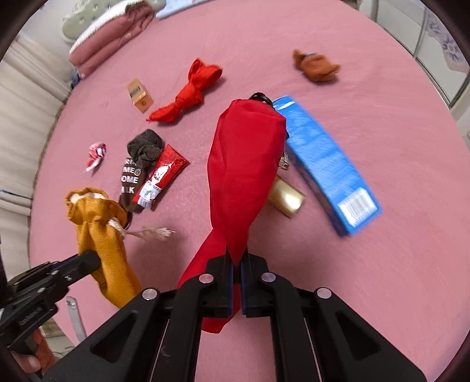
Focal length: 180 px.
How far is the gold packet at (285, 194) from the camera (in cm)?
20.1
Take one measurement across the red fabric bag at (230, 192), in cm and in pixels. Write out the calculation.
Real span ≈ 3.4 cm
Edges: (208, 187), (266, 202)
Span in pixels = √((266 − 208)² + (202 − 187)²) = 60 px
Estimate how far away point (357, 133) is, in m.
0.200
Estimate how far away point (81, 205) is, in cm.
11.1
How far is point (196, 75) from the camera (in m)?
0.254
